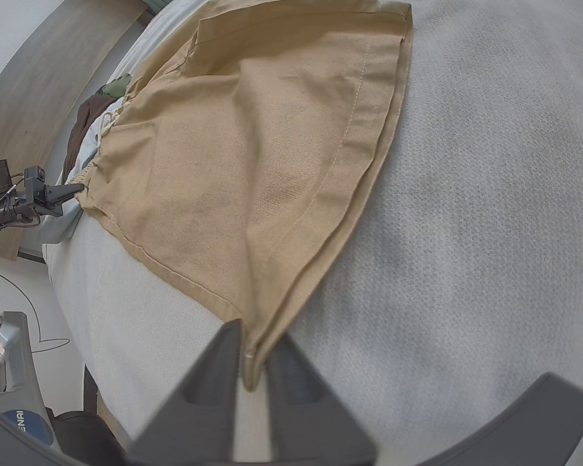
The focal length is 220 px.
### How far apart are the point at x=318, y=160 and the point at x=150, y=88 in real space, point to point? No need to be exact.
It's about 0.25 m.

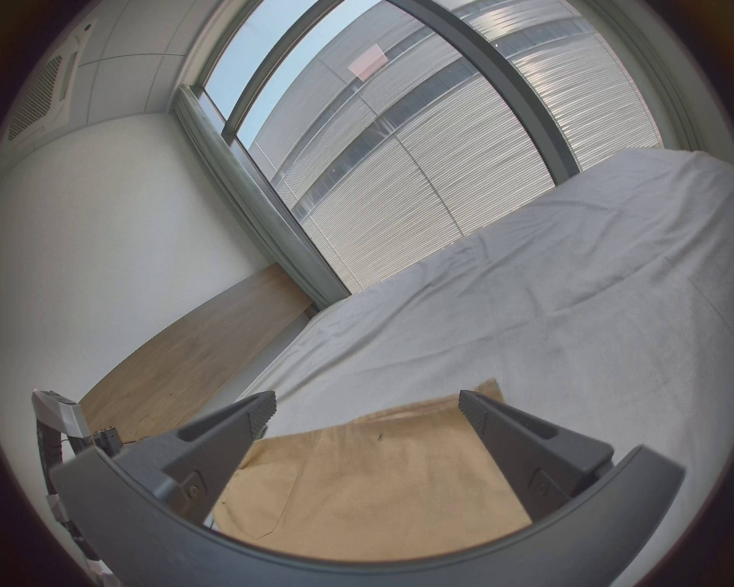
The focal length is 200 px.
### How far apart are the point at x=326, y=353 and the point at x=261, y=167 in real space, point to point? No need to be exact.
It's about 1.40 m.

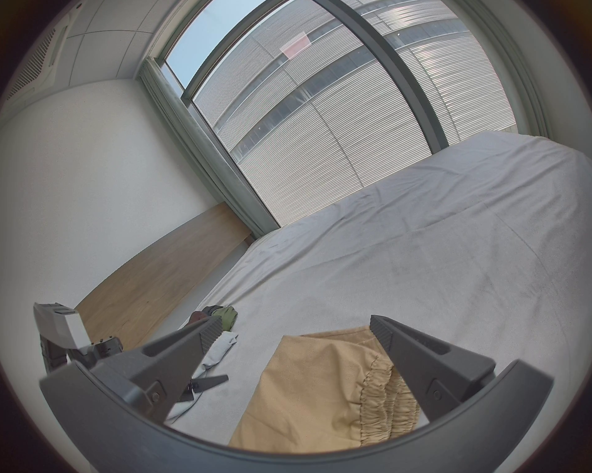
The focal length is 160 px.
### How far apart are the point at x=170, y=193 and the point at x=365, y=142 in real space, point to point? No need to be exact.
It's about 1.47 m.

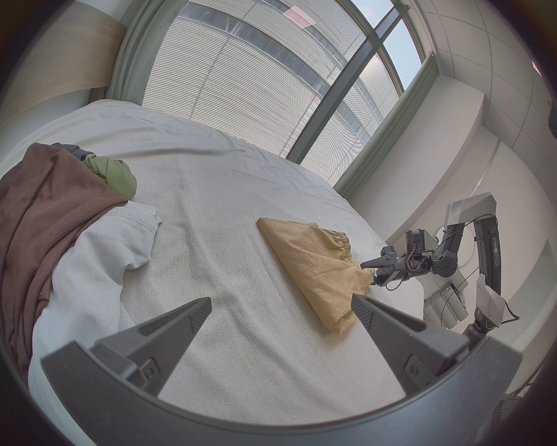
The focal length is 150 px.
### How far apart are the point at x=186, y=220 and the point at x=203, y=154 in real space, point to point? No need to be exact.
It's about 0.33 m.

